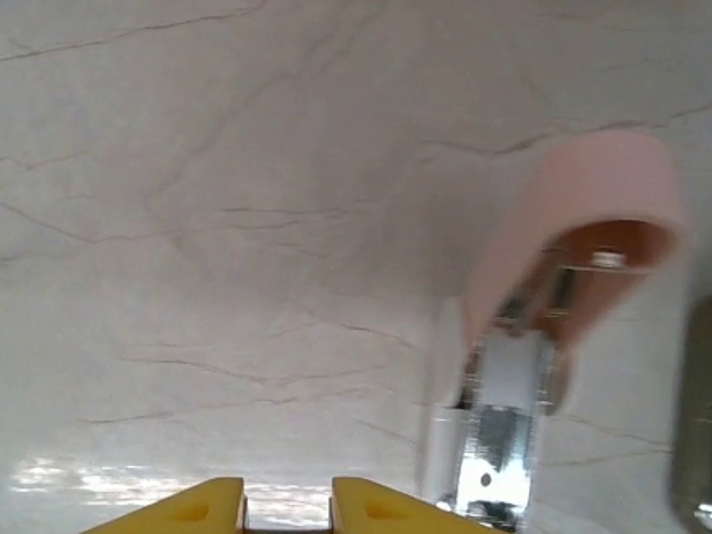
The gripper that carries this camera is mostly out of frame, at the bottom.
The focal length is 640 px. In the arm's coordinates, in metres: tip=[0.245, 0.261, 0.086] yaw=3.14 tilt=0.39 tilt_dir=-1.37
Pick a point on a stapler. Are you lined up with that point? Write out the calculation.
Stapler: at (502, 434)
Where the gripper would land: (308, 386)
Offset right in the image ≈ 0.045 m
Offset up in the image ≈ -0.006 m
Image right, in the arm's axes = (cos(yaw), sin(yaw)) = (cos(3.14), sin(3.14)) = (-1.000, 0.002)
Image up, in the arm's axes = (-sin(yaw), cos(yaw)) = (-0.002, -1.000)
Move = offset right × image right + offset up × image up = 0.045 × (-1.000, 0.002) + (-0.006) × (-0.002, -1.000) = (-0.045, 0.006) m
Goal = tip + move = (0.245, 0.261) + (-0.045, 0.006) = (0.200, 0.267) m
Length of the move = √((-0.045)² + 0.006²) = 0.045 m
Lined up (within 0.02 m)? 0.045 ≥ 0.02, so no
